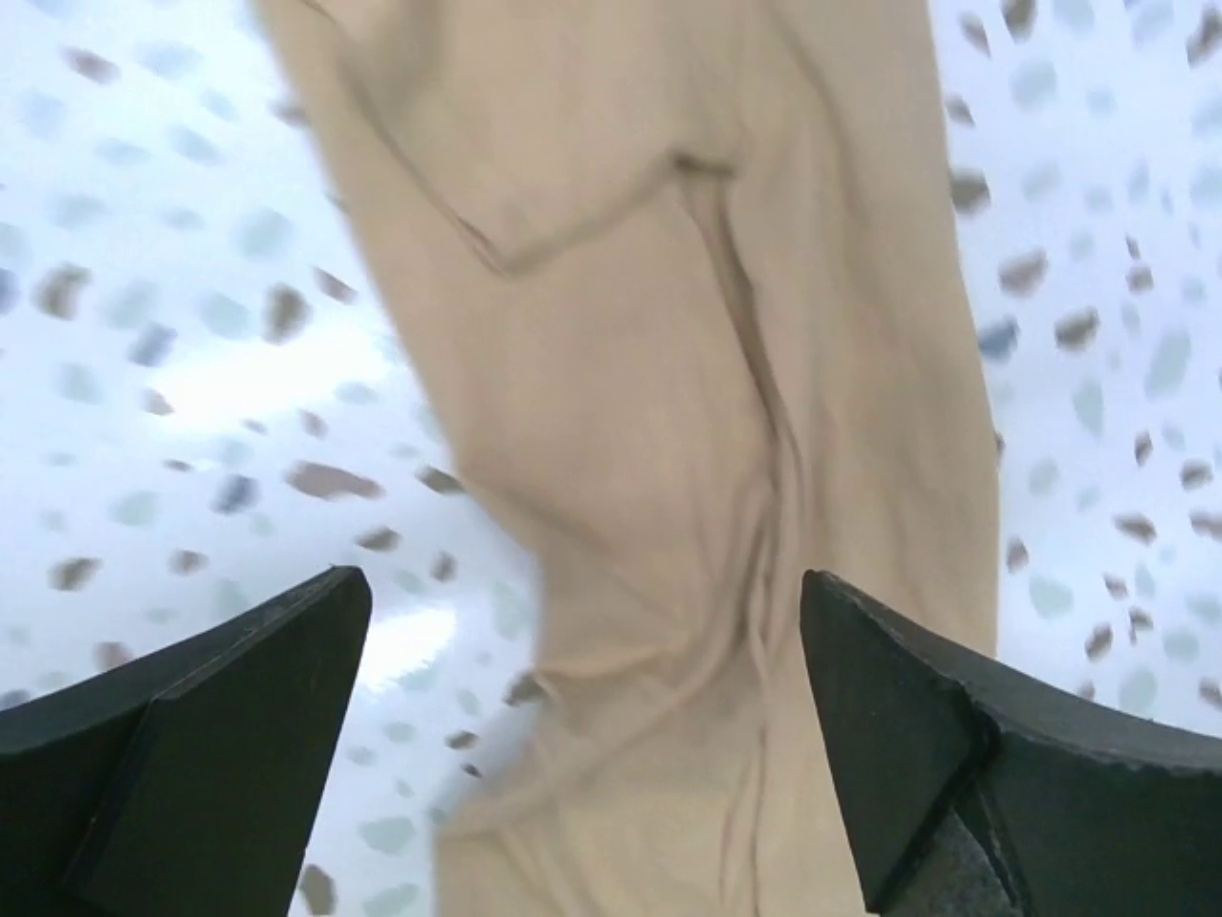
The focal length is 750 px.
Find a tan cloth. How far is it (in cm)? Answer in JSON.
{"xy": [655, 230], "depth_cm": 26.0}
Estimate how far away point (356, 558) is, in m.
0.264
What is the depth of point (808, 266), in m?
0.262
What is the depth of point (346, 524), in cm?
26.3
